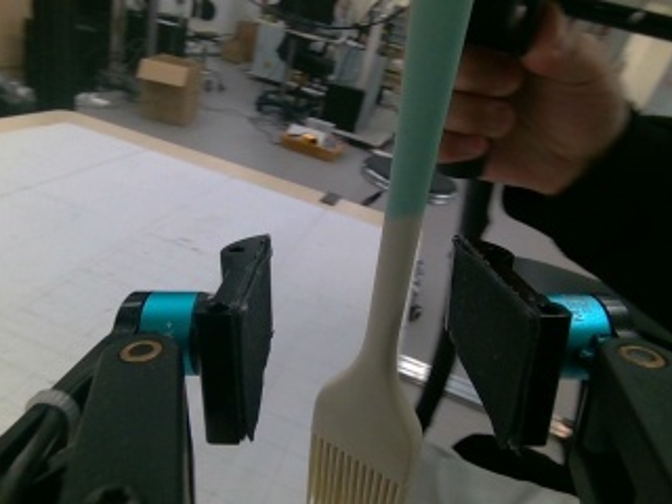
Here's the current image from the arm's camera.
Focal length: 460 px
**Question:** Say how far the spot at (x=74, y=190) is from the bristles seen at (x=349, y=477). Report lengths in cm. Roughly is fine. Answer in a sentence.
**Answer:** It comes to 43 cm.

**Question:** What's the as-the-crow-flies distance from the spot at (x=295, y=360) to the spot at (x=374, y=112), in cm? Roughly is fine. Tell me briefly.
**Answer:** Roughly 368 cm in a straight line.

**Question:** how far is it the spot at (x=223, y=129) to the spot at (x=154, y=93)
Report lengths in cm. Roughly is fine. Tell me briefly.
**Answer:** About 46 cm, straight-line.

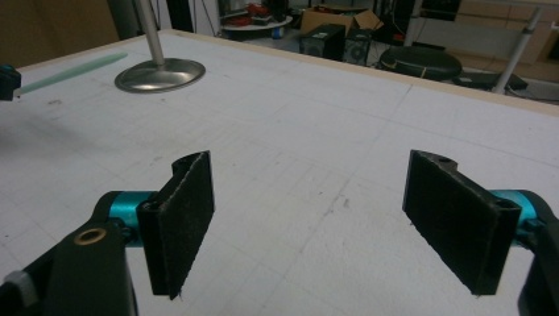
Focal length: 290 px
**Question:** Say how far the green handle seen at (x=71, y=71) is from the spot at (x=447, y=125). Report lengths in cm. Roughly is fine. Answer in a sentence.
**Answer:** It comes to 61 cm.

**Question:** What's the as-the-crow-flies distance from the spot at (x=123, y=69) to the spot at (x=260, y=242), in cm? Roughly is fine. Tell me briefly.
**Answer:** Roughly 46 cm in a straight line.

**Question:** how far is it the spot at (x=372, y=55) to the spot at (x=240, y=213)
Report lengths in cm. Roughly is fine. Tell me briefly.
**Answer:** About 242 cm, straight-line.

